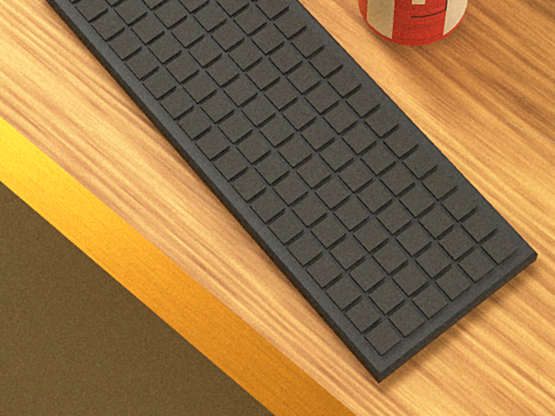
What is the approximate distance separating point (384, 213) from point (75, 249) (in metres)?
0.430

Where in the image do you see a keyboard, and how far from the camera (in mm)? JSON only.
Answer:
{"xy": [310, 164], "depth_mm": 1081}

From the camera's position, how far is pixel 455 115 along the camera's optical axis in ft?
3.649

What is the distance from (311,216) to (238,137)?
0.241ft

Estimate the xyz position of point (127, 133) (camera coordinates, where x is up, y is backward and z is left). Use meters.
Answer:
(0.049, -1.112, 0.099)

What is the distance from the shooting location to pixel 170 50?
1.118 m

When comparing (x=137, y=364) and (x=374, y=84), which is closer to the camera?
(x=137, y=364)

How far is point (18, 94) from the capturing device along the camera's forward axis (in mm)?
1127

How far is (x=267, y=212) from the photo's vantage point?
1.068 meters

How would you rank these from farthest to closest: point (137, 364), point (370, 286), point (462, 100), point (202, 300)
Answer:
1. point (462, 100)
2. point (370, 286)
3. point (137, 364)
4. point (202, 300)

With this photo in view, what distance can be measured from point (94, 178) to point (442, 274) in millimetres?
235

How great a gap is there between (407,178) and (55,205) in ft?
1.465

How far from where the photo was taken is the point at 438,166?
1.082 metres

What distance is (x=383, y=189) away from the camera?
107.3 cm

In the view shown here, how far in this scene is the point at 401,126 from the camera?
1094 millimetres

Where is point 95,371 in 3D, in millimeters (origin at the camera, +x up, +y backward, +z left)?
(-82, -845, 91)

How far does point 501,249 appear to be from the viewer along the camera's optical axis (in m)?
1.054

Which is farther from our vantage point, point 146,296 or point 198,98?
point 198,98
